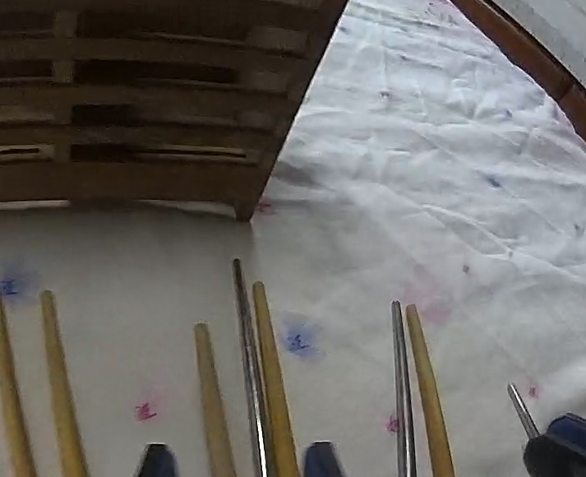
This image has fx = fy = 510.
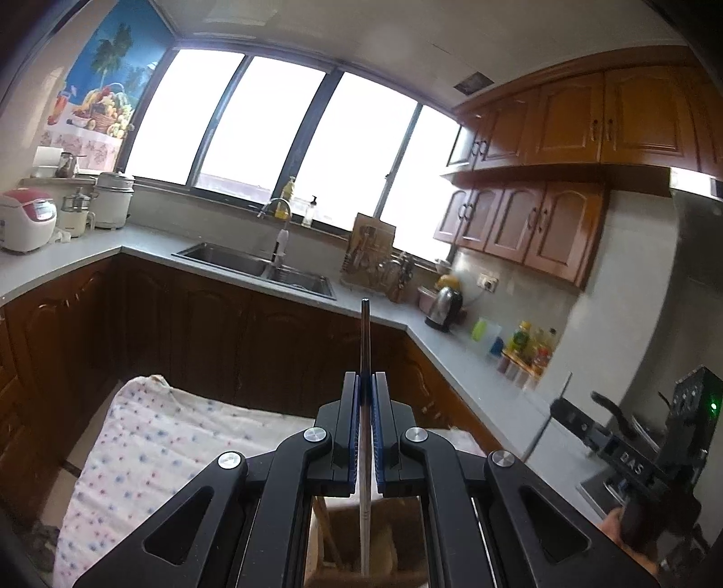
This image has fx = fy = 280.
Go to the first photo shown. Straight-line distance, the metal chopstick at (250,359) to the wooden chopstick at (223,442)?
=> 29 mm
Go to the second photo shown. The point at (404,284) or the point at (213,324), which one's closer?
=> The point at (213,324) is the nearer one.
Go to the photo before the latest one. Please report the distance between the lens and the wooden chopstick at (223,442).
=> 135 mm or so.
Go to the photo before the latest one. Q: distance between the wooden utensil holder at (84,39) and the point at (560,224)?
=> approx 274 mm
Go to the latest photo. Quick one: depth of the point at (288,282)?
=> Estimated at 1333 mm.
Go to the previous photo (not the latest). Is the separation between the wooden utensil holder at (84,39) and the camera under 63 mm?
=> No
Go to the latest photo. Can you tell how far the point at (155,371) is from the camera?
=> Roughly 1080 mm from the viewpoint.
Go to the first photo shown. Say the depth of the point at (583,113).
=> Maybe 454 mm.
